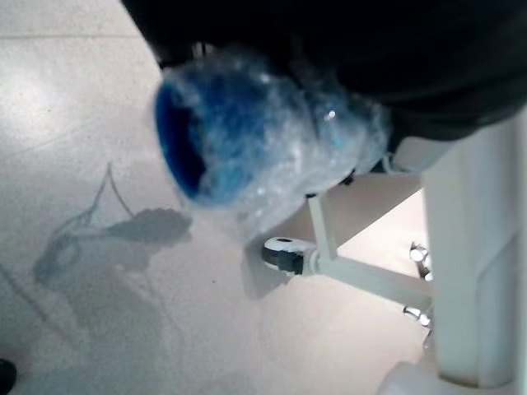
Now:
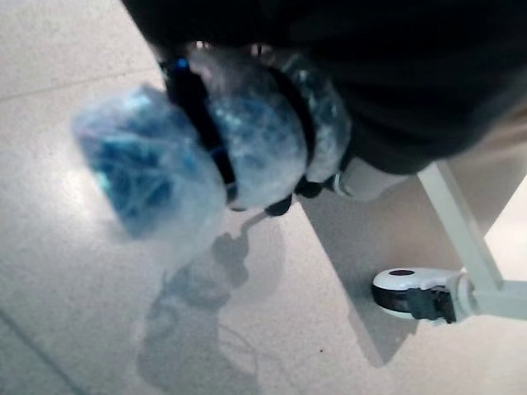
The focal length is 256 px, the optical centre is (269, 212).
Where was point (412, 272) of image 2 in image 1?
[290, 241]
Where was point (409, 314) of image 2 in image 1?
[277, 267]
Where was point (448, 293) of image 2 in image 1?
[302, 257]
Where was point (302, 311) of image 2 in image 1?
[206, 253]
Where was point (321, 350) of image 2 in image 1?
[213, 282]
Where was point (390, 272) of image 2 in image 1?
[277, 239]
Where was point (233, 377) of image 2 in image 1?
[143, 286]
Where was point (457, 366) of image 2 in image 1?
[311, 312]
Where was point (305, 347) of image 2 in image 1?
[202, 278]
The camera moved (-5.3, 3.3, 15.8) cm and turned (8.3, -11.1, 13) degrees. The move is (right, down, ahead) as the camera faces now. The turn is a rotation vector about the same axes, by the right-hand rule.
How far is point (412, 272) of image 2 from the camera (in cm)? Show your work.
Match in image 1: (290, 241)
Lens distortion: small
Without the rotation = (290, 241) rotated by (-8.3, 11.1, -13) degrees = (353, 269)
Disparity in x = 353 - 412 = -59 px
Pixels from centre = 353 - 269 = 84 px
Depth = (focal length * move right - pixels from centre * move ahead) / disparity = (256 * (-5.3) - 84 * 15.8) / (-59) = (-1356.8 - 1327.2) / (-59) = -2684 / (-59) = 45.5 cm
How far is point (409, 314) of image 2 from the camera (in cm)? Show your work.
Match in image 1: (277, 267)
Lens distortion: small
Without the rotation = (277, 267) rotated by (-8.3, 11.1, -13) degrees = (346, 300)
Disparity in x = 346 - 409 = -63 px
Pixels from centre = 346 - 269 = 77 px
Depth = (focal length * move right - pixels from centre * move ahead) / disparity = (256 * (-5.3) - 77 * 15.8) / (-63) = (-1356.8 - 1216.6) / (-63) = -2573.4 / (-63) = 40.8 cm
